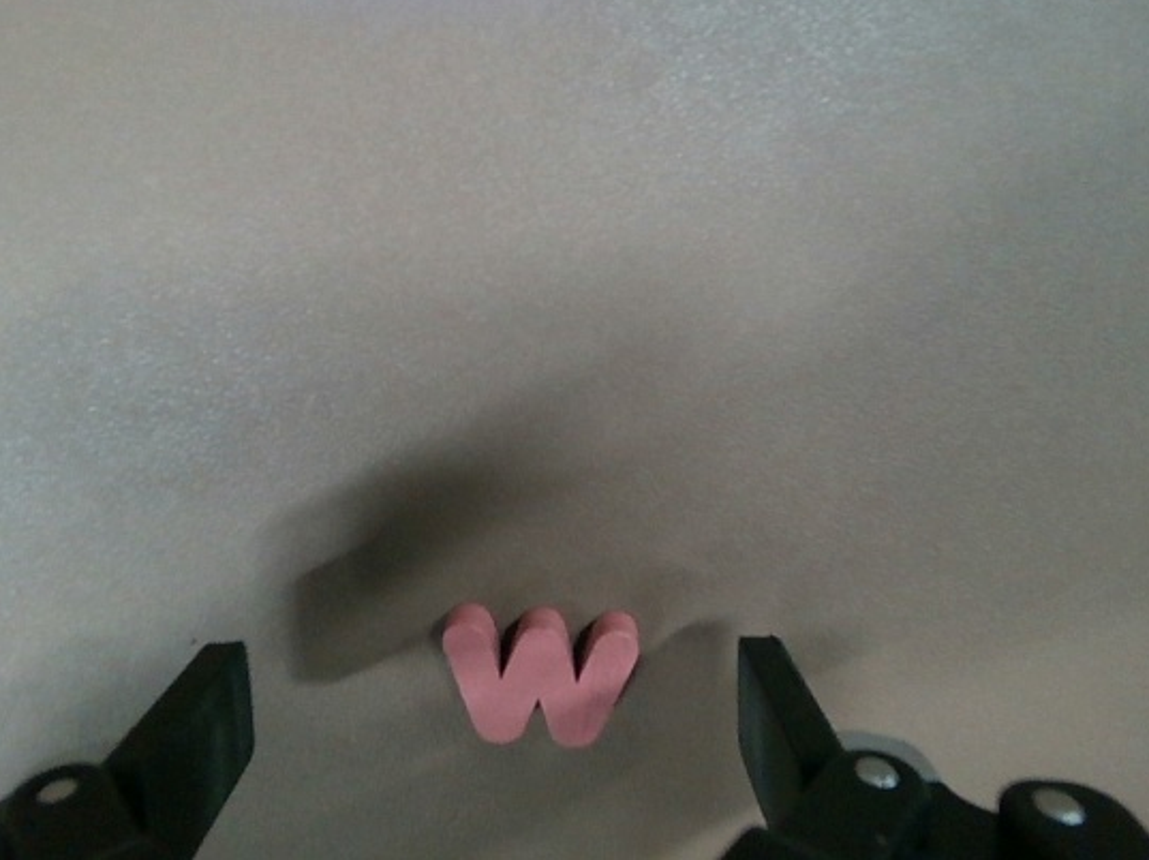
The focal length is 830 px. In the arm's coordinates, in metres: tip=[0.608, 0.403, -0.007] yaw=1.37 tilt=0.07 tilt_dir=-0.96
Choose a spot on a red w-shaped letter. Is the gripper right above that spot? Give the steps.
Red w-shaped letter: pixel (499, 694)
Where the gripper would land: (495, 651)
Error right in the picture ≈ 0.003 m
Error up in the picture ≈ -0.003 m
Picture right, in the arm's axes = (cos(yaw), sin(yaw)) = (cos(1.37), sin(1.37)) = (0.199, 0.980)
Picture up, in the arm's axes = (-sin(yaw), cos(yaw)) = (-0.980, 0.199)
Move = error right × picture right + error up × picture up = 0.003 × (0.199, 0.980) + (-0.003) × (-0.980, 0.199) = (0.004, 0.002) m
Goal = tip + move = (0.608, 0.403) + (0.004, 0.002) = (0.612, 0.405) m
Distance to move = √(0.004² + 0.002²) = 0.004 m
Lined up (within 0.02 m)? 0.004 < 0.02, so yes
